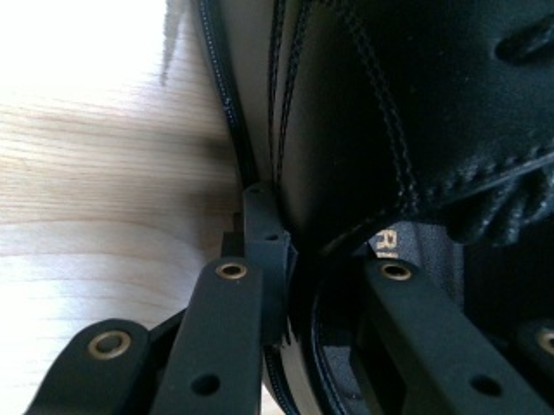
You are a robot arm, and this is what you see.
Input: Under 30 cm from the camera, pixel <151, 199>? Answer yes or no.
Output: Yes.
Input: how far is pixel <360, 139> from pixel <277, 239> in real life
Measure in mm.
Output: Roughly 28 mm.
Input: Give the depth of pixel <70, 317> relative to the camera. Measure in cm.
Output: Roughly 14.6 cm.
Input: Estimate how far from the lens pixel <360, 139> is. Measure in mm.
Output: Roughly 69 mm.
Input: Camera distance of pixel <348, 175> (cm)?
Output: Roughly 7.2 cm.
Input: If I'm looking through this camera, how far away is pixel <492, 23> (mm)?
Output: Roughly 57 mm.
